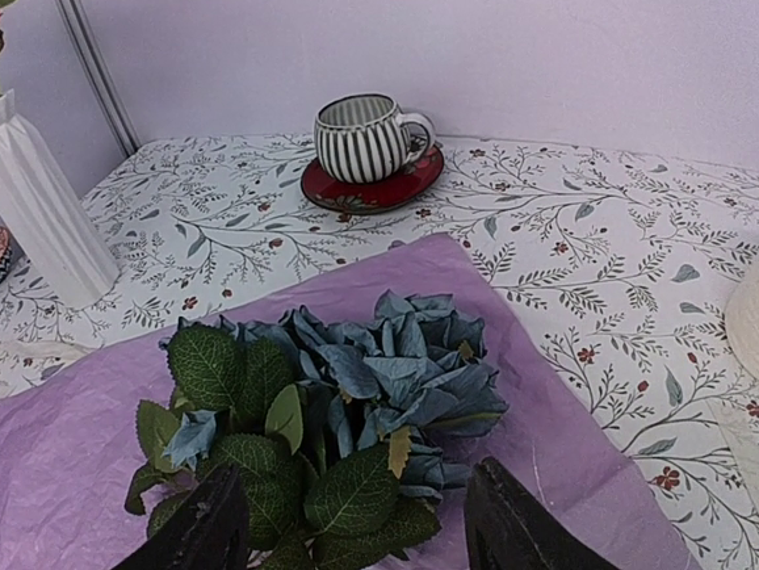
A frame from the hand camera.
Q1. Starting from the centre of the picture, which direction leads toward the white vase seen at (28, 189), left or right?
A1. left

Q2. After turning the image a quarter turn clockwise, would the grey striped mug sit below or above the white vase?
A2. below

